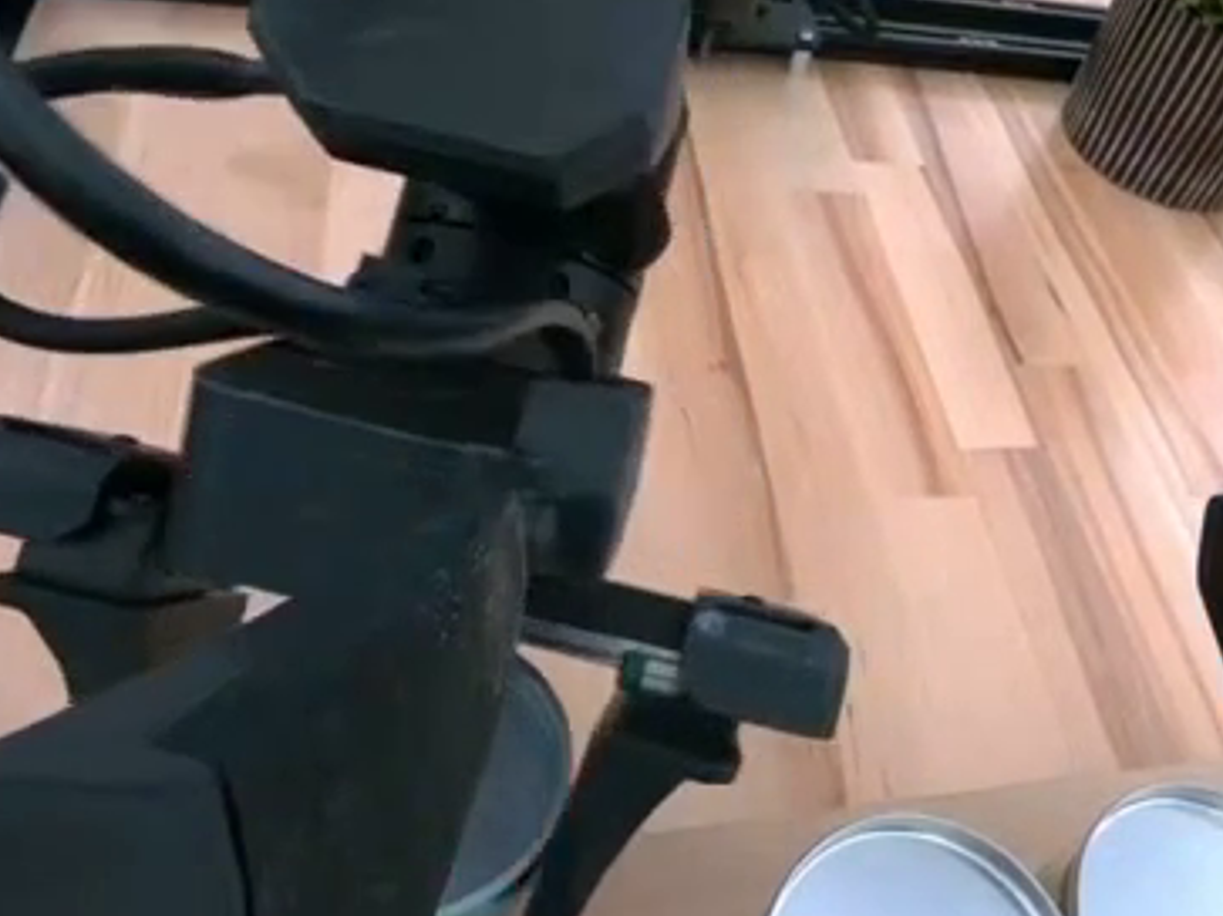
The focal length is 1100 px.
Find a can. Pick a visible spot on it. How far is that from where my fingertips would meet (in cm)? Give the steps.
Where the fingertips would meet: pixel (884, 535), depth ≈ 10.9 cm
Can: pixel (907, 880), depth ≈ 22.3 cm
Forward = object depth − fingertip depth = 22.3 − 10.9 = 11.4 cm
Right of the fingertips ≈ 1.6 cm
Down from the fingertips ≈ 9.0 cm
Straight-line distance = √(forward² + right² + down²) = √(11.4² + 1.6² + 9.0²) = 14.6 cm
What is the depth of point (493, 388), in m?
0.177
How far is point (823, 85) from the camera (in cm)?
68.0
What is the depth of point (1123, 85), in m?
0.651
